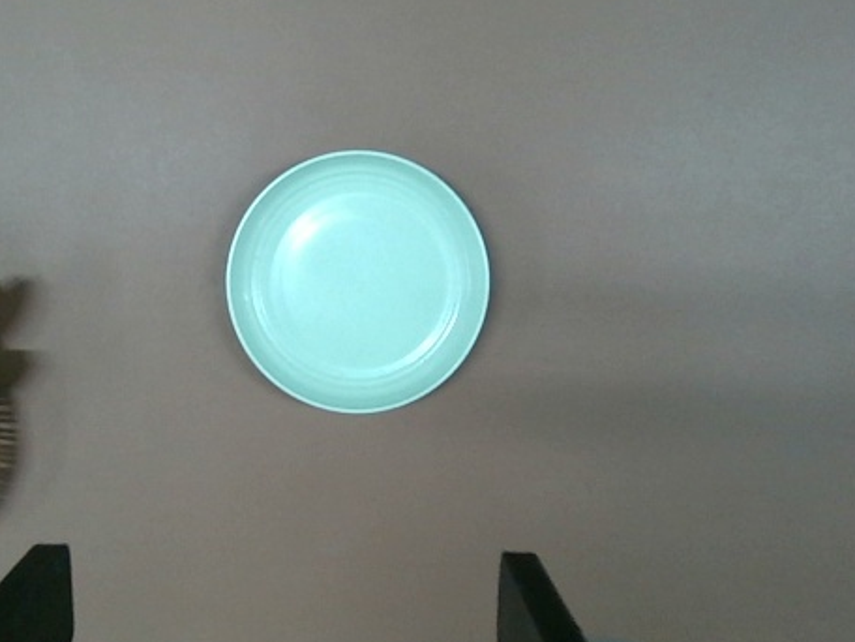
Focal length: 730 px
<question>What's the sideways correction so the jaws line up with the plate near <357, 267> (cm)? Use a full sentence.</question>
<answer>Relative to the jaws, the side-to-side position of the plate near <357, 267> is 2.9 cm to the right.</answer>
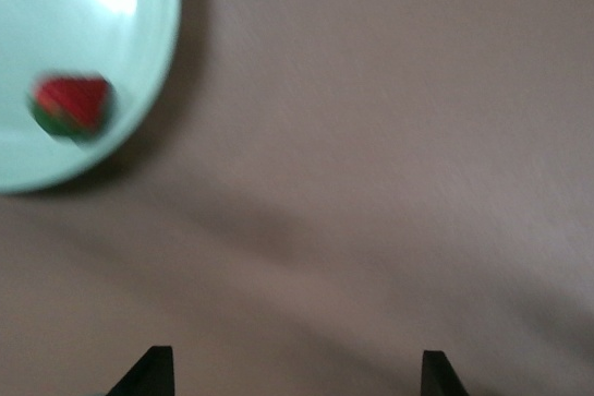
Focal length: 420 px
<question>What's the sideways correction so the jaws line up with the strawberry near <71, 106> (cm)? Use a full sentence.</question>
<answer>Relative to the jaws, the side-to-side position of the strawberry near <71, 106> is 11.3 cm to the left.</answer>
